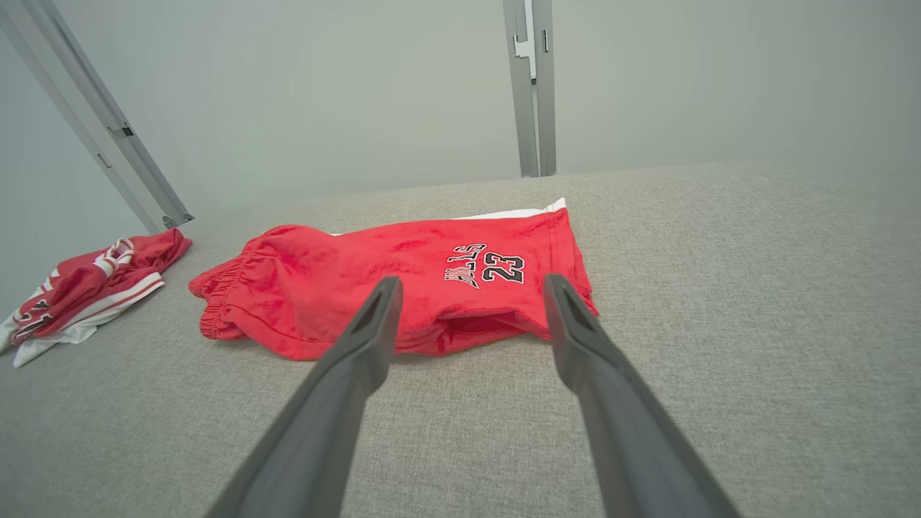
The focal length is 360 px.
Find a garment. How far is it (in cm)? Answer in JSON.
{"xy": [286, 293], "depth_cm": 26.6}
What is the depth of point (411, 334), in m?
0.217
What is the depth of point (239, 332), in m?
0.272
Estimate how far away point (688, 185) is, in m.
0.371
